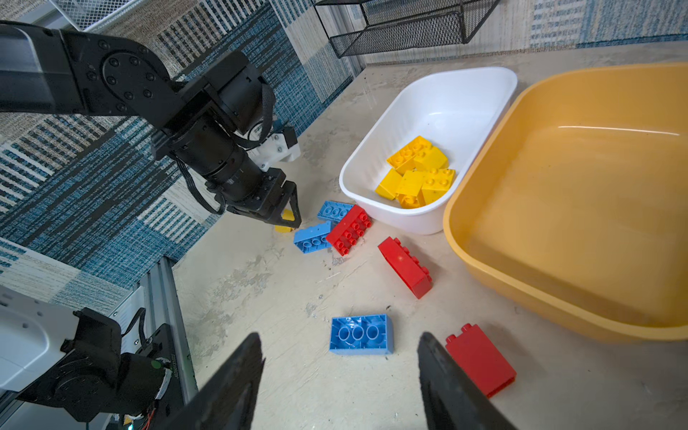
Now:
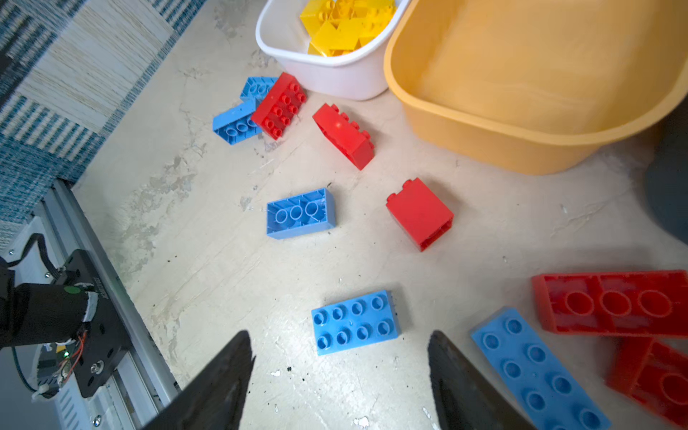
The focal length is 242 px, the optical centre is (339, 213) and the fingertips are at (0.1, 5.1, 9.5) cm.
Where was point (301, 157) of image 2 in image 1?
[363, 275]
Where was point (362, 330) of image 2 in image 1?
out of view
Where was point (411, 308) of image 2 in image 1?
out of view
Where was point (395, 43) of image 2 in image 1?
[452, 205]
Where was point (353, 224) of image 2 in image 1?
[411, 354]
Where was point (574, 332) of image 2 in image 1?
out of view
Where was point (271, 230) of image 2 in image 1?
[334, 346]
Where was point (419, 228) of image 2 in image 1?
[480, 379]
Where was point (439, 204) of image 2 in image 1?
[499, 358]
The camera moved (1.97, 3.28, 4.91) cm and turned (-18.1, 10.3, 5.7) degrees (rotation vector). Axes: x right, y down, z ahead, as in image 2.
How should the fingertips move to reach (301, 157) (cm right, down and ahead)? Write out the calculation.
Match in image 1: (363, 275)
Lens distortion: small, but non-square pixels can throw off triangulation
Depth by eye ≈ 27.5 cm
Right of the camera ≈ -4.3 cm
Down from the camera ≈ -6.0 cm
Offset = (right, down, depth) - fingertips = (-4.3, -6.0, 27.5) - (0.1, 5.1, 9.5) = (-4.4, -11.1, 18.0) cm
Between the fingers? no
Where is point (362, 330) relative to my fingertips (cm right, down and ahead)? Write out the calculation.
Match in image 1: out of view, so can't triangulate
Depth by eye ≈ 18.1 cm
Right of the camera ≈ 1.7 cm
Down from the camera ≈ 8.2 cm
Offset = (right, down, depth) - fingertips = (1.7, 8.2, 18.1) - (0.1, 5.1, 9.5) = (1.6, 3.1, 8.6) cm
Between the fingers? no
